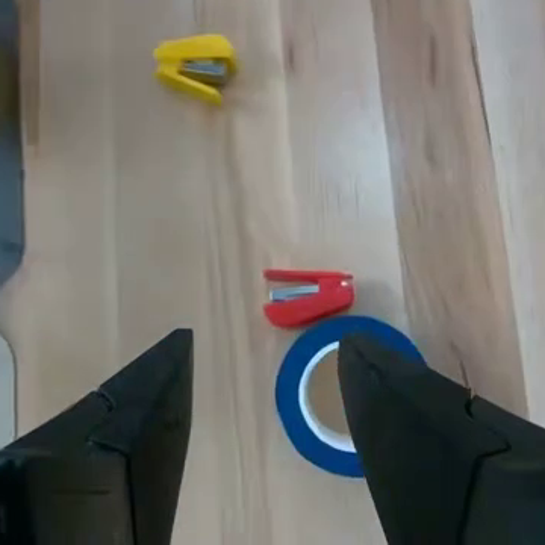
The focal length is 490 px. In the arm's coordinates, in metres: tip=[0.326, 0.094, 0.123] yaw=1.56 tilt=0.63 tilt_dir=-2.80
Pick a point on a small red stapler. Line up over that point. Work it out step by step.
Small red stapler: pixel (311, 295)
Where the gripper would land: (308, 378)
Offset right in the picture ≈ 0.003 m
Offset up in the picture ≈ 0.036 m
Picture right, in the arm's axes = (cos(yaw), sin(yaw)) = (cos(1.56), sin(1.56)) = (0.011, 1.000)
Picture up, in the arm's axes = (-sin(yaw), cos(yaw)) = (-1.000, 0.011)
Move = offset right * picture right + offset up * picture up = 0.003 * (0.011, 1.000) + 0.036 * (-1.000, 0.011) = (-0.036, 0.003) m
Goal = tip + move = (0.326, 0.094) + (-0.036, 0.003) = (0.290, 0.097) m
Distance to move = sqrt((-0.036)^2 + 0.003^2) = 0.036 m
Lined up already (within 0.02 m)? 0.036 >= 0.02, so no
